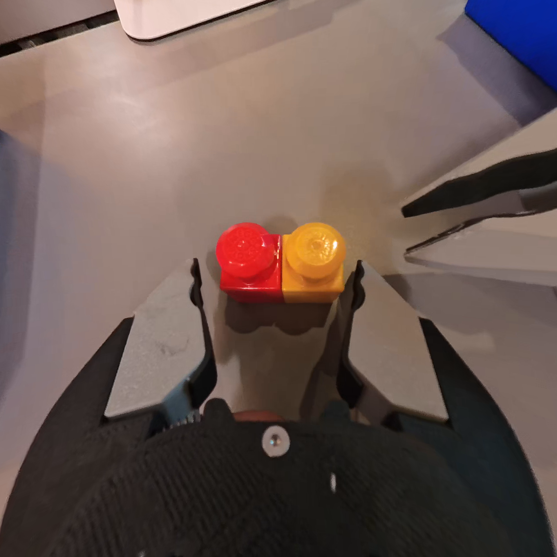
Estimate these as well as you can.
distance camera the blocks at x=280, y=265
A) 2 inches
B) 5 inches
B) 5 inches
The spot at pixel x=66, y=370 and the spot at pixel x=451, y=184: which one is nearer to the camera?
A) the spot at pixel x=66, y=370
B) the spot at pixel x=451, y=184
B) the spot at pixel x=451, y=184
Camera distance of the spot at pixel x=283, y=113?
A) 8 inches
B) 5 inches
C) 16 inches
D) 11 inches
A) 8 inches
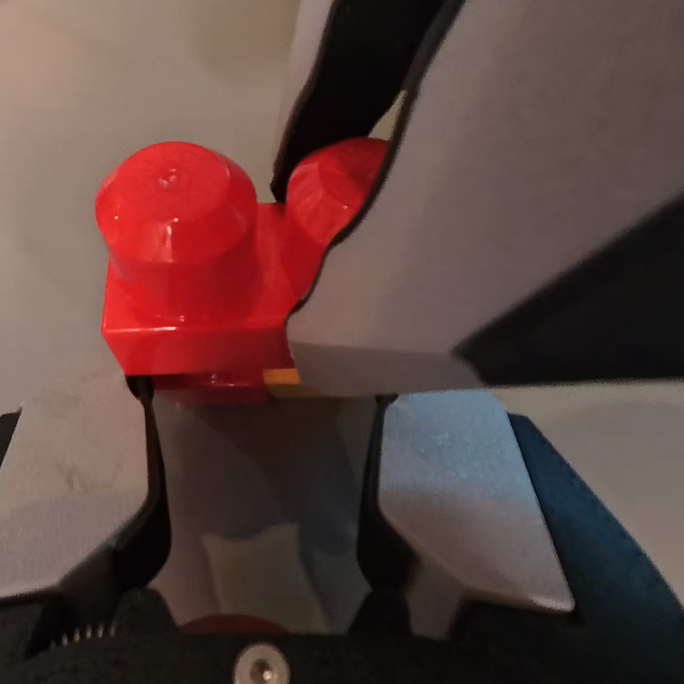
distance camera the spot at pixel x=406, y=25
A) 1 inch
B) 3 inches
B) 3 inches
The spot at pixel x=353, y=57 and the spot at pixel x=25, y=53: which one is nearer to the camera?
A) the spot at pixel x=25, y=53
B) the spot at pixel x=353, y=57
B) the spot at pixel x=353, y=57
Camera distance of the spot at pixel x=420, y=567?
A) 1 inch
B) 5 inches
C) 10 inches
D) 3 inches
D) 3 inches
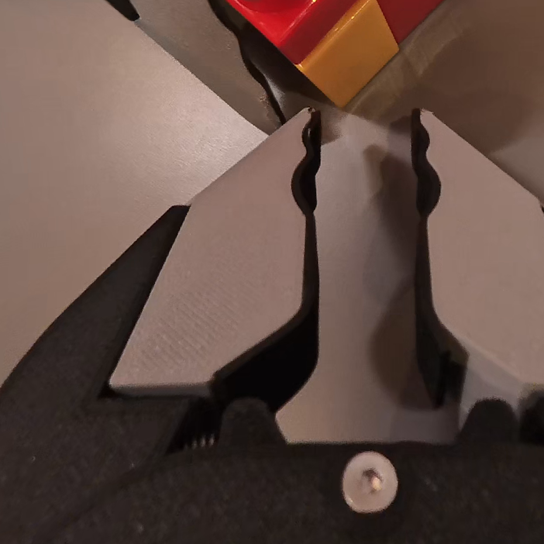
distance camera the spot at pixel x=69, y=290
A) 3 inches
B) 9 inches
C) 5 inches
B) 9 inches
The spot at pixel x=296, y=2 and the small yellow block at x=347, y=55: which one is nearer to the camera?
A) the small yellow block at x=347, y=55
B) the spot at pixel x=296, y=2
B) the spot at pixel x=296, y=2
Camera distance of the spot at pixel x=323, y=61? Round it.
5 inches.
